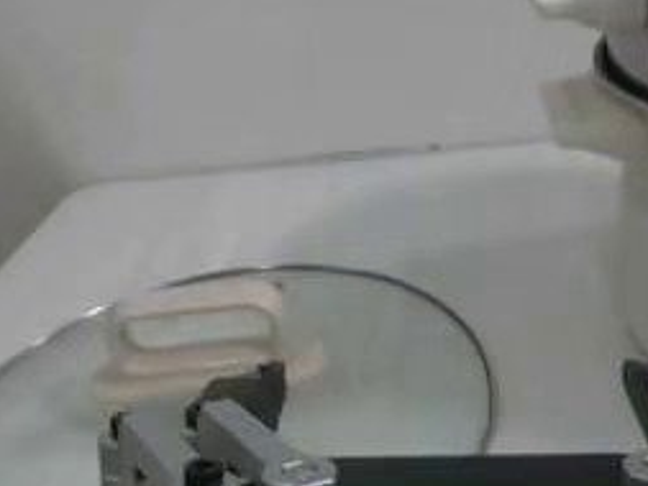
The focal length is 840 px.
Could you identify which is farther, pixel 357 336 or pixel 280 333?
pixel 357 336

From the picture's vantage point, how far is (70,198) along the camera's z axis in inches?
29.09

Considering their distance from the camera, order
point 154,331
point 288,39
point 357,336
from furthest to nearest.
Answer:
point 288,39, point 357,336, point 154,331

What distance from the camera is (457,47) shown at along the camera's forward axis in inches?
26.68

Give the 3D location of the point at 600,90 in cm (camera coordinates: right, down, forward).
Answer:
(12.9, -7.1, 37.7)

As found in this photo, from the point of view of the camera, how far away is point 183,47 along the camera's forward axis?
69.9cm

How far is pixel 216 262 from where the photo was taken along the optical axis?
0.597 meters

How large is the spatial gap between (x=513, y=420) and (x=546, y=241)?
18.4 cm

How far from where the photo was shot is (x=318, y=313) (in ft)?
1.680

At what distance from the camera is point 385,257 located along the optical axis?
22.39 inches

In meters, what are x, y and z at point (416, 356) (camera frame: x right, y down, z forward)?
(0.051, 0.061, 0.457)

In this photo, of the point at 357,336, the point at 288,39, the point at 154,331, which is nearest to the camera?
the point at 154,331

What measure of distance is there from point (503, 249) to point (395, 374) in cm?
14.8

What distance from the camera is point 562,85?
1.344 feet

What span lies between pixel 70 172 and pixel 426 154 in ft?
1.022

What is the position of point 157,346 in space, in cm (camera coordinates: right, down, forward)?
(-7.9, 4.9, 42.4)

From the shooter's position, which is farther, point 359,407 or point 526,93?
point 526,93

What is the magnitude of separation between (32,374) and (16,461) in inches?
3.03

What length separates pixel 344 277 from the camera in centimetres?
54.5

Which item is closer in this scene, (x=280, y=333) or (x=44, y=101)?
(x=280, y=333)

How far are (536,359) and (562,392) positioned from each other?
3.0 centimetres

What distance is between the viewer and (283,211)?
656 millimetres

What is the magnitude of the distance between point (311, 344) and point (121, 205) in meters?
0.332
